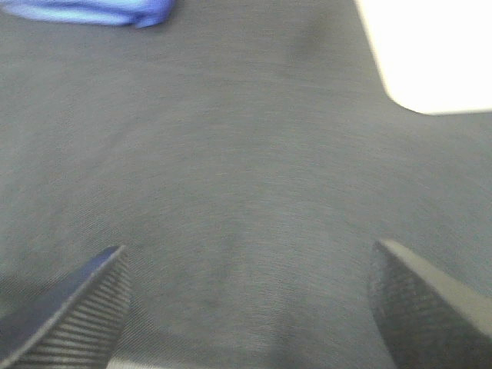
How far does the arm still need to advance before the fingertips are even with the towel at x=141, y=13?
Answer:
14.9 inches ahead.
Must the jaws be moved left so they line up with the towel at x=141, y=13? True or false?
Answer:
True.
